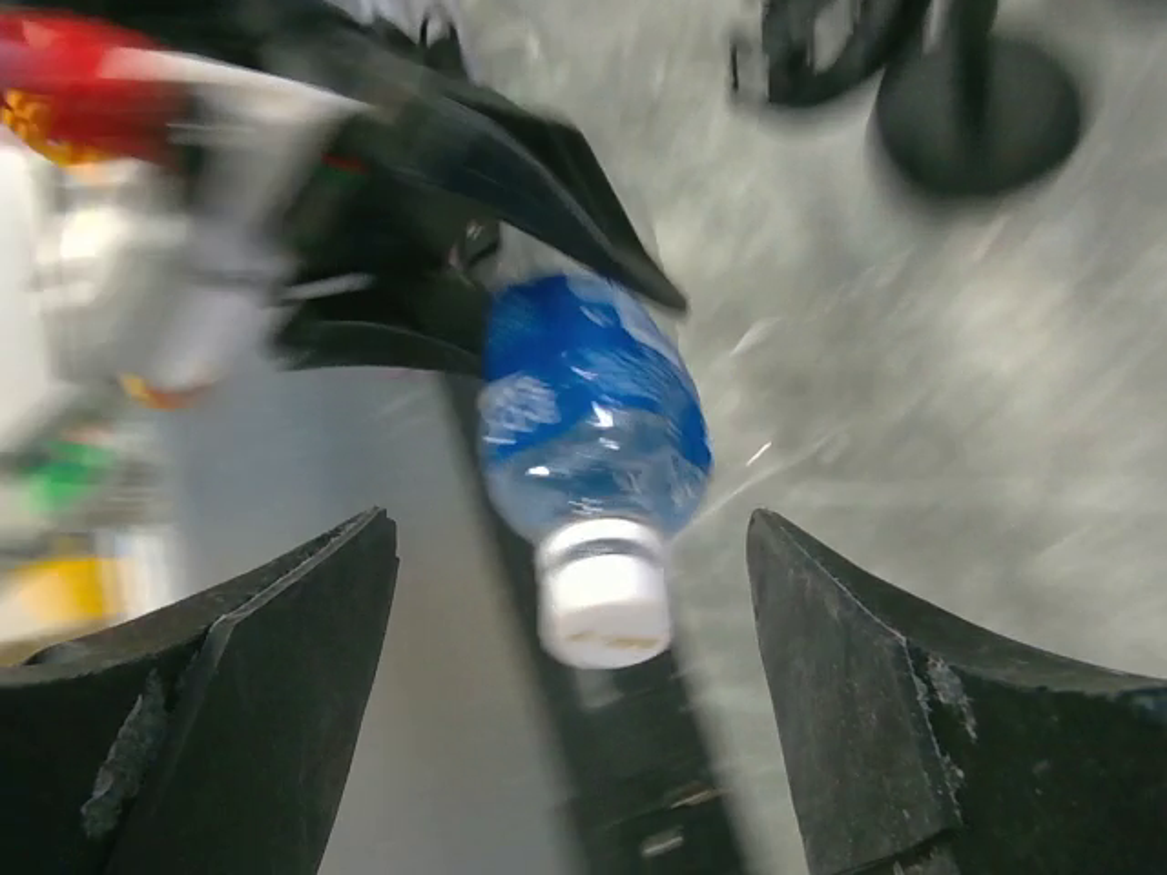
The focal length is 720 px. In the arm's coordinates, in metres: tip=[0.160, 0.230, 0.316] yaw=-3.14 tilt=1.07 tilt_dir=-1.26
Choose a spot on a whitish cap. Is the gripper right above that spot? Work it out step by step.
Whitish cap: at (600, 604)
Spot straight below the gripper: (615, 521)
Error right in the picture ~ 0.002 m
Error up in the picture ~ -0.018 m
Picture right, in the arm's axes = (cos(yaw), sin(yaw)) = (cos(-3.14), sin(-3.14)) = (-1.000, -0.002)
Picture up, in the arm's axes = (-sin(yaw), cos(yaw)) = (0.002, -1.000)
Move = error right * picture right + error up * picture up = 0.002 * (-1.000, -0.002) + (-0.018) * (0.002, -1.000) = (-0.002, 0.018) m
Goal = tip + move = (0.160, 0.230) + (-0.002, 0.018) = (0.158, 0.248) m
Distance to move = sqrt((-0.002)**2 + 0.018**2) = 0.018 m
Lined up (within 0.02 m)? 0.018 < 0.02, so yes
